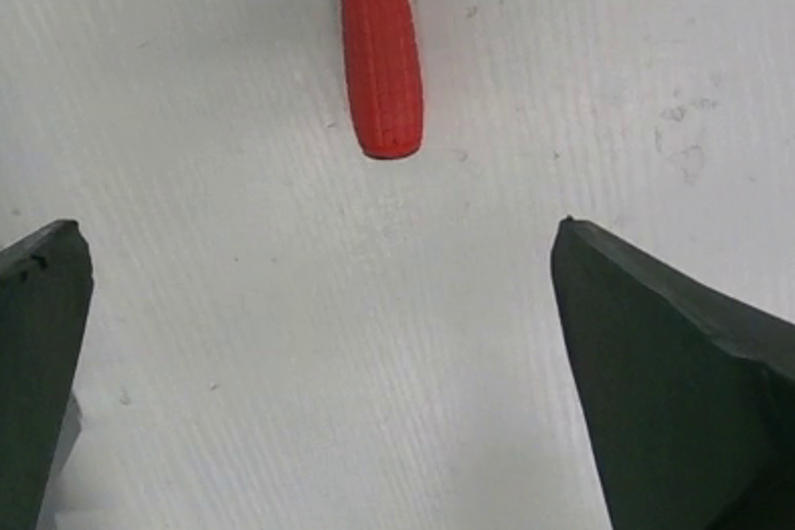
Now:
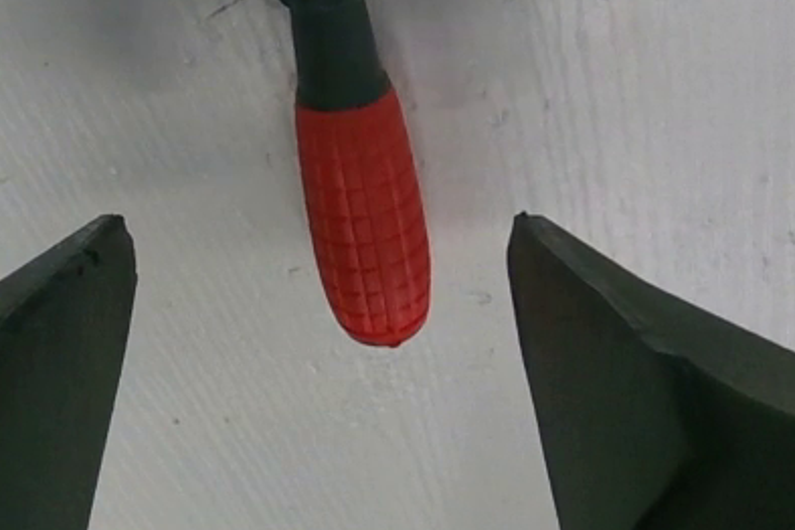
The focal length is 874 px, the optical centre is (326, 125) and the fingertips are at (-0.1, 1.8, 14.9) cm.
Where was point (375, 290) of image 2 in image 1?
[386, 109]
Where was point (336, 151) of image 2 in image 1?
[365, 6]
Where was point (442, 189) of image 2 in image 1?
[434, 62]
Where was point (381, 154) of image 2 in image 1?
[394, 11]
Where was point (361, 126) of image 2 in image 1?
out of view
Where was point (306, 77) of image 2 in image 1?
out of view
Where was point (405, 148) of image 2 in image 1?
[410, 19]
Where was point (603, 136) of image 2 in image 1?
[539, 28]
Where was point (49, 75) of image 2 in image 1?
out of view
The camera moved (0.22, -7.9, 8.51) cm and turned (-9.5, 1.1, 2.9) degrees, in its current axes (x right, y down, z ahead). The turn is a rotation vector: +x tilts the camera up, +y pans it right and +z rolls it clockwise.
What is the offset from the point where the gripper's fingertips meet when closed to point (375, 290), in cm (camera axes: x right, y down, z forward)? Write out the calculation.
Same point in image 1: (386, 109)
Lens distortion: small
Corrected for the turn = (386, 109) rotated by (9.5, -1.1, -2.9) degrees = (365, -40)
Parallax in y = -40 - 290 = -330 px
Pixels from centre = -40 - 125 = -165 px
Depth = (focal length * move down - pixels from centre * move ahead) / parallax = (874 * (-7.9) - (-165) * 8.51) / (-330) = (-6904.6 - (-1404.15)) / (-330) = -5500.45 / (-330) = 16.7 cm
Right of the camera = (x - centre x) * depth / focal length = (375 - 326) * 16.7 / 874 = 0.9 cm
Down from the camera = (y - centre y) * depth / focal length = (290 - 125) * 16.7 / 874 = 3.2 cm
Offset = (right, down, depth) - fingertips = (0.9, 3.2, 16.7) - (-0.1, 1.8, 14.9) = (1.0, 1.4, 1.8) cm
Between the fingers? no
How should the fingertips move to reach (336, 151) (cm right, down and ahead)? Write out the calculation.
Same point in image 1: (365, 6)
Lens distortion: small
Corrected for the turn = (365, 6) rotated by (9.5, -1.1, -2.9) degrees = (339, -148)
Parallax in y = -148 - 151 = -299 px
Pixels from centre = -148 - 125 = -273 px
Depth = (focal length * move down - pixels from centre * move ahead) / parallax = (874 * (-7.9) - (-273) * 8.51) / (-299) = (-6904.6 - (-2323.23)) / (-299) = -4581.37 / (-299) = 15.3 cm
Right of the camera = (x - centre x) * depth / focal length = (336 - 326) * 15.3 / 874 = 0.2 cm
Down from the camera = (y - centre y) * depth / focal length = (151 - 125) * 15.3 / 874 = 0.5 cm
Offset = (right, down, depth) - fingertips = (0.2, 0.5, 15.3) - (-0.1, 1.8, 14.9) = (0.3, -1.3, 0.4) cm
Between the fingers? maybe
